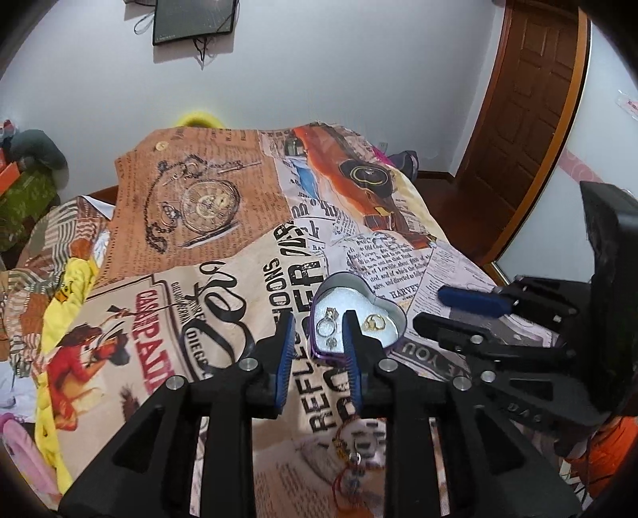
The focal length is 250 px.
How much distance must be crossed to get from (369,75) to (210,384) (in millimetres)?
1570

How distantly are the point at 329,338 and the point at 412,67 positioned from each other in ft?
5.501

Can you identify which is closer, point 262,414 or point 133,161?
point 262,414

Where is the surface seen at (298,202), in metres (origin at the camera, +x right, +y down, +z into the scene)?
(-0.041, -0.103, 0.453)

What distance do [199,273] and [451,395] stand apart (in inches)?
15.06

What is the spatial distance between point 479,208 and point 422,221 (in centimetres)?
158.7

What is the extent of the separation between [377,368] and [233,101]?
53.06 inches

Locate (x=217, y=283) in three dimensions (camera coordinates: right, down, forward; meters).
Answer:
(-0.128, 0.033, 0.288)

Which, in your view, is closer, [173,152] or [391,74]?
[173,152]

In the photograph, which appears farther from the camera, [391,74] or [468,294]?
[391,74]

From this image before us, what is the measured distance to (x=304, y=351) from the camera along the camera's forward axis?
0.230 m

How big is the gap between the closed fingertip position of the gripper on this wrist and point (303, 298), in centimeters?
13.9

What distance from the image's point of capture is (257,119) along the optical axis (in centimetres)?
115.3

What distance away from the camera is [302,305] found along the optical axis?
262 mm

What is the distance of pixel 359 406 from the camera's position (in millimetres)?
68

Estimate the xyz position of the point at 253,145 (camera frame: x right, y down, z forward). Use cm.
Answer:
(-18.6, -31.5, 62.6)

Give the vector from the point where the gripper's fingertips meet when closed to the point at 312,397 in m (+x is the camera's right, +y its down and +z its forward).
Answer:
(-0.006, 0.087, 0.058)

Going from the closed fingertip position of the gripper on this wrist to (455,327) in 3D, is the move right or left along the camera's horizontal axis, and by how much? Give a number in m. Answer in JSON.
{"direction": "right", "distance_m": 0.083}

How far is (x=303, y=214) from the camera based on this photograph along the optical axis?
0.443 metres

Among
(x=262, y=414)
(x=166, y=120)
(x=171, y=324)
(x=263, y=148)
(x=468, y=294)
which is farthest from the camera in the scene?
(x=166, y=120)

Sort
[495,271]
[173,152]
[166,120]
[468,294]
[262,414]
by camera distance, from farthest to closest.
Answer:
[495,271]
[166,120]
[173,152]
[468,294]
[262,414]

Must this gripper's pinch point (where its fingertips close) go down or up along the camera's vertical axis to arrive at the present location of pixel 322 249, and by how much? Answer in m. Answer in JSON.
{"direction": "up", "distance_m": 0.045}

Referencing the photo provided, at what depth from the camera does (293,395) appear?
0.609 ft

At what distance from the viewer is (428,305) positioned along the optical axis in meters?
0.282

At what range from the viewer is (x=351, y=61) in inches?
40.98

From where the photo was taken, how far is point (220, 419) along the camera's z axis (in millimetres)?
51

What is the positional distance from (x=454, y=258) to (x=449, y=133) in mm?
1848
